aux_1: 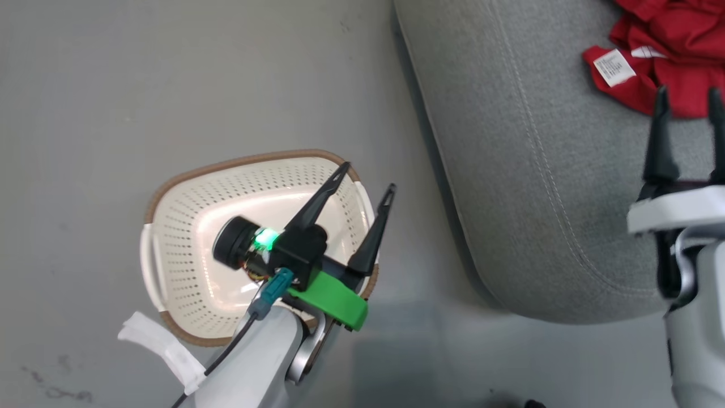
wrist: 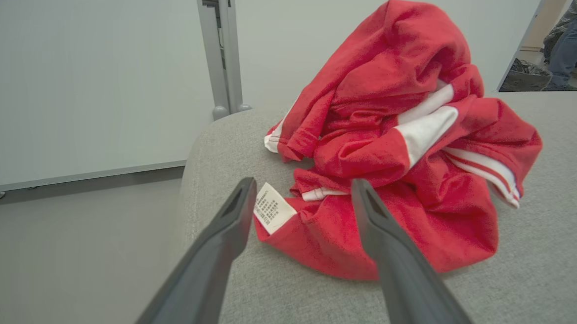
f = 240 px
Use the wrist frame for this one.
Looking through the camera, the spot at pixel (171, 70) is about 578 mm away.
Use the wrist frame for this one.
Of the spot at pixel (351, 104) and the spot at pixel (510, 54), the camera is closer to the spot at pixel (351, 104).
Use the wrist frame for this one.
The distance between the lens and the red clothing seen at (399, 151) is 138 mm.
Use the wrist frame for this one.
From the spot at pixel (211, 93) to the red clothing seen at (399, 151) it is 585 mm.
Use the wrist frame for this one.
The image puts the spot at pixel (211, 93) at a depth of 632 mm.
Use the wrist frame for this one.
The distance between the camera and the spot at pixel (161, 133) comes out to 656 mm.
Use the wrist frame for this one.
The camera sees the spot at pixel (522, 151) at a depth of 150 mm.
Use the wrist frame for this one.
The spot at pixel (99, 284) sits 503 mm from the camera.
